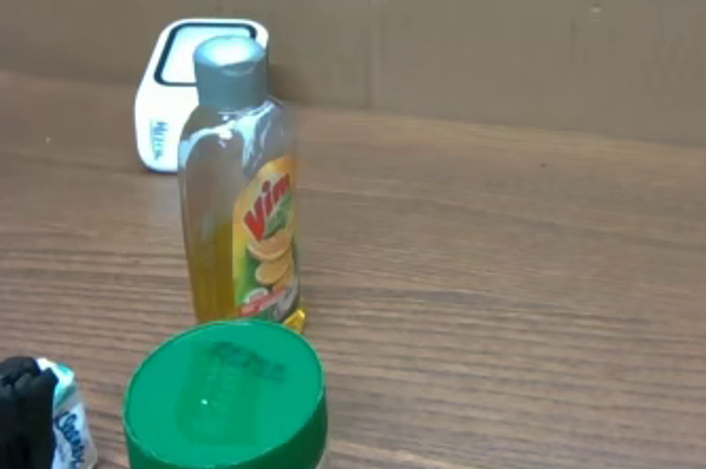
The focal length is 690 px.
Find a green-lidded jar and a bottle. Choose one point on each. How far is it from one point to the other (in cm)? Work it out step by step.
Green-lidded jar: pixel (223, 410), depth ≈ 21.7 cm
Bottle: pixel (237, 144), depth ≈ 29.9 cm
Difference across the image ≈ 8.6 cm
Depth difference = 29.9 - 21.7 = 8.2 cm
Straight-line distance = √(difference across the image² + depth difference²) = √(8.6² + 8.2²) = 11.9 cm
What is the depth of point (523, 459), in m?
0.301
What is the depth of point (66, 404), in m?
0.265
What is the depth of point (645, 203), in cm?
51.4
